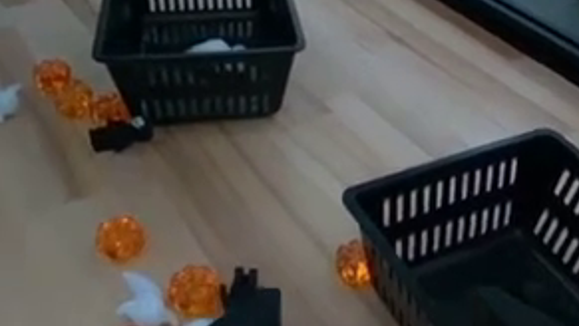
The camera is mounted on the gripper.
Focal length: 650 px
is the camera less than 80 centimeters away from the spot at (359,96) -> yep
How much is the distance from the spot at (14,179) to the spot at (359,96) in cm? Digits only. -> 20.8
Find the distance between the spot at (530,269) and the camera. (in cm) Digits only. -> 30.2
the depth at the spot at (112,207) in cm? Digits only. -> 33.5
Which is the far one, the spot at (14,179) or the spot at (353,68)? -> spot at (353,68)
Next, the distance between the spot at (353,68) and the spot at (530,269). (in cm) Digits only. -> 19.3
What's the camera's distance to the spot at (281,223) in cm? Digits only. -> 32.6
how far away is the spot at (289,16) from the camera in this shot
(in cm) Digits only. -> 37.5
